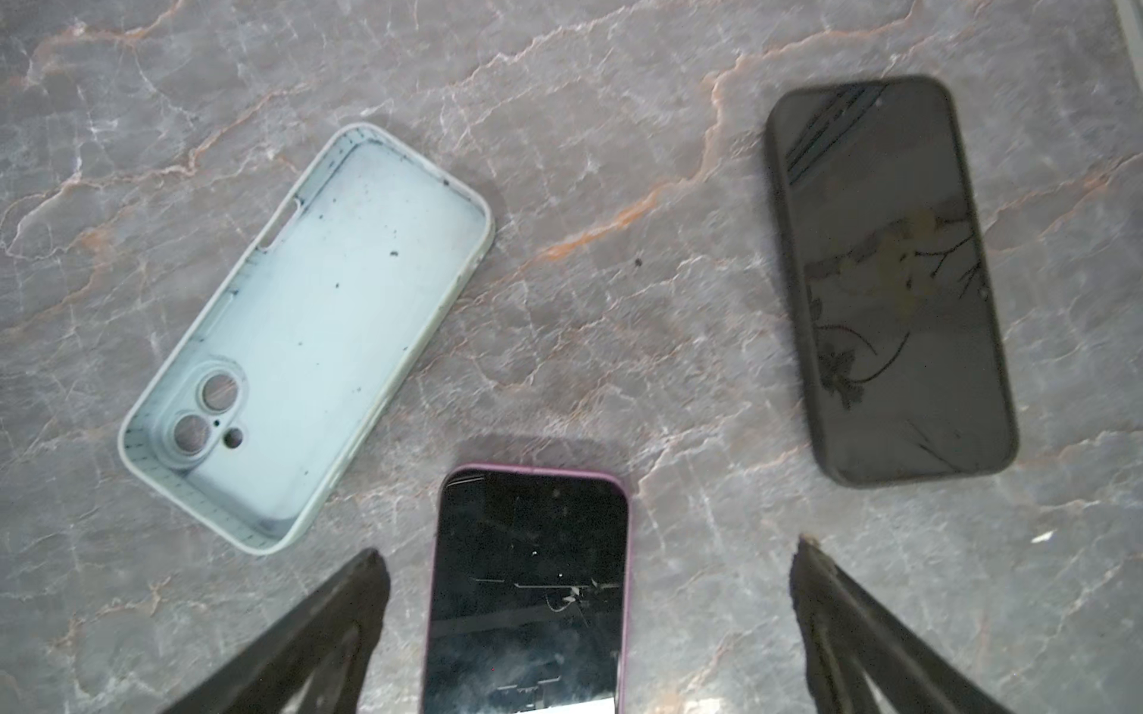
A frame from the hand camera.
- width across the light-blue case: 7.8 cm
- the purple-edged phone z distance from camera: 14.6 cm
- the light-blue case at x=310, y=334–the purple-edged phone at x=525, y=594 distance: 12.6 cm
